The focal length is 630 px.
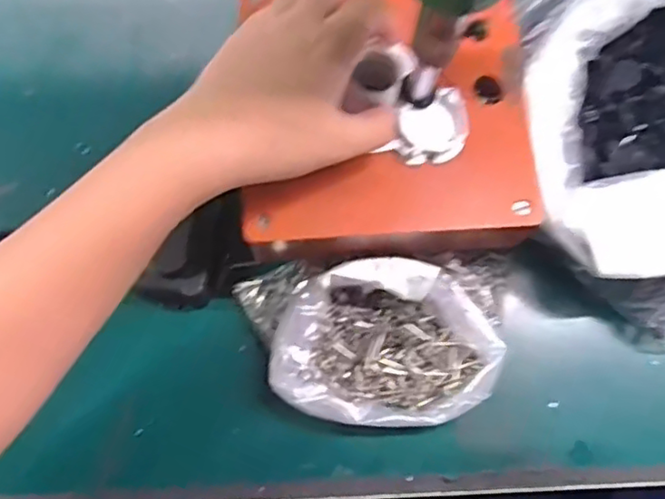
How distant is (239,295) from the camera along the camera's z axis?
14.58 inches

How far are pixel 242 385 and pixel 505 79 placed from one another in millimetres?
226

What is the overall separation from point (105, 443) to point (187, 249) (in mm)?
119

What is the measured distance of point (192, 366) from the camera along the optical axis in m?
0.367

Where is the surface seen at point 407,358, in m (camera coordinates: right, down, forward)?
(0.043, 0.062, 0.359)

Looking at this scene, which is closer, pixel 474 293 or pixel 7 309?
pixel 7 309

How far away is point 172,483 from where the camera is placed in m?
0.355

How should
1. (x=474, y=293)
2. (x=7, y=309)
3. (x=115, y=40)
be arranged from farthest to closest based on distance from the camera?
(x=115, y=40) > (x=474, y=293) > (x=7, y=309)

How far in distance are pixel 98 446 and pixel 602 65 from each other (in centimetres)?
37.8

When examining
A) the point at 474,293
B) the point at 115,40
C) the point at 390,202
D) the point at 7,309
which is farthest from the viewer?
the point at 115,40

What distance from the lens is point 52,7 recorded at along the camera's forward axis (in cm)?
41.4

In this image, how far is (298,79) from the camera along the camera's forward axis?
26.9cm

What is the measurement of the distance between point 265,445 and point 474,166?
196mm

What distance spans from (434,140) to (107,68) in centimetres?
22.9

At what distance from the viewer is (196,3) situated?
0.432 m

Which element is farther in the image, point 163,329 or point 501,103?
point 163,329

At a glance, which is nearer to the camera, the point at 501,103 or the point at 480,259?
the point at 501,103

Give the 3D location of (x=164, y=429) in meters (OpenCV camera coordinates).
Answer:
(-0.096, 0.103, 0.359)

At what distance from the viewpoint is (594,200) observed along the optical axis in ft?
1.118

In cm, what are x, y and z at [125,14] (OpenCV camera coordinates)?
(-13.8, -15.7, 42.1)

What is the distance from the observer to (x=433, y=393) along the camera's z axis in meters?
0.353

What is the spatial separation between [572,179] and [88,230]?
0.240 meters

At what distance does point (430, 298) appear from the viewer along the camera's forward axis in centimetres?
34.6
